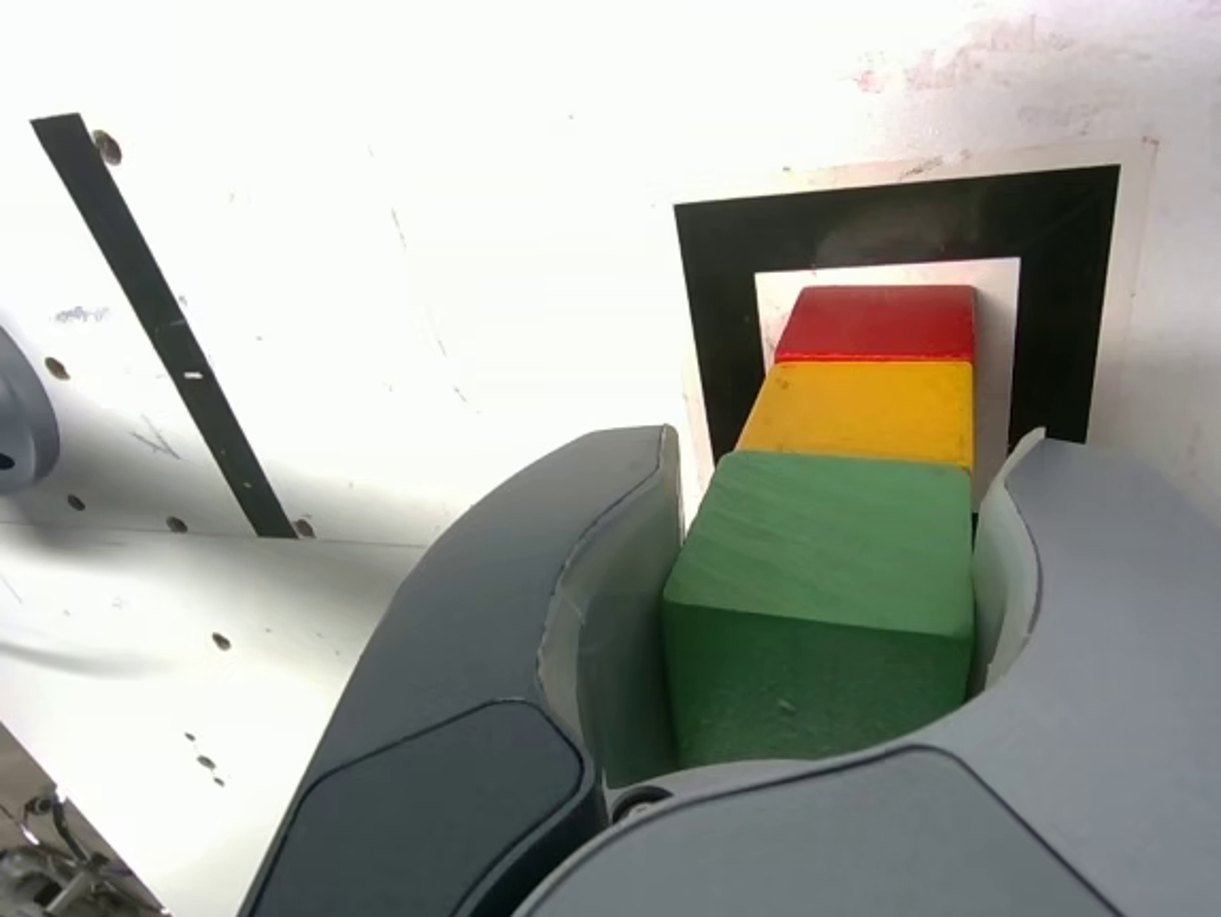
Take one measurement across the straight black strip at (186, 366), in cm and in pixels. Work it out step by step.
Actual span ≈ 14.9 cm
Opposite edges: (53, 117), (278, 537)
Span in the image = √((278 − 53)² + (537 − 117)²) = 476 px
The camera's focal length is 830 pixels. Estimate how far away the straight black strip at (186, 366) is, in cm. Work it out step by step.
Depth = focal length × actual span ÷ span in the image = 830 × 14.9 ÷ 476 = 26.0 cm
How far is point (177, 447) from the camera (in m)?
0.304
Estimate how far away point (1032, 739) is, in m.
0.063
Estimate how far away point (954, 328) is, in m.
0.174
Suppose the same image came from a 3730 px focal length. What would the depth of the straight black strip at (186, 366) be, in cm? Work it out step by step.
Depth = focal length × actual span ÷ span in the image = 3730 × 14.9 ÷ 476 = 116.8 cm
